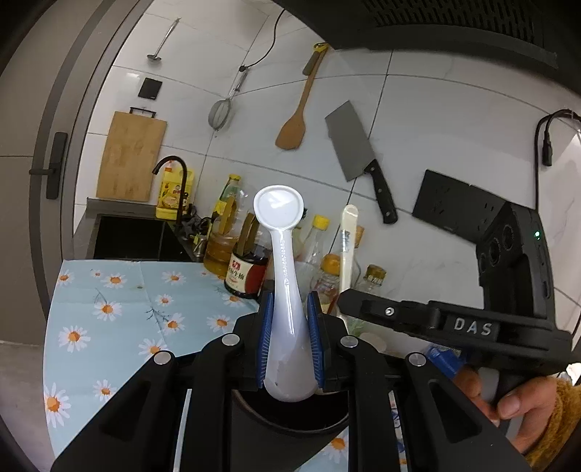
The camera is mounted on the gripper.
Check: the point at (320, 159) nearer than 30 centimetres to camera? Answer yes or no.

No

How far from the camera would you say the point at (313, 194) is? Measure in centimetres. Round it.

Estimated at 50 centimetres.

Which is further into the scene, the point at (147, 333) or the point at (316, 184)?

I'd go with the point at (316, 184).

